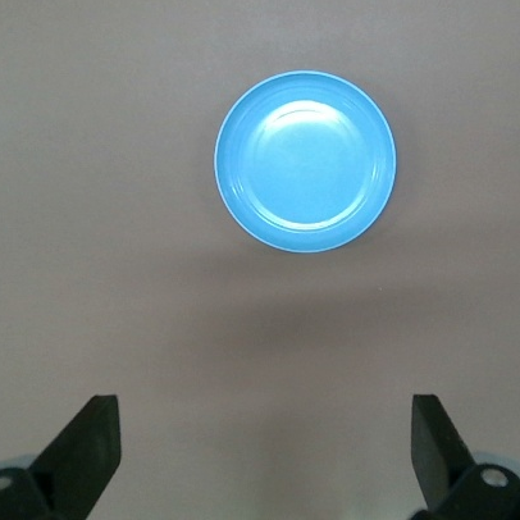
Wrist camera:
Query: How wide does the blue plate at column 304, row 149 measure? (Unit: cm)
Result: Probably around 19.7 centimeters.
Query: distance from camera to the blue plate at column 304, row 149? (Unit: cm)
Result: Close to 55.7 centimeters.
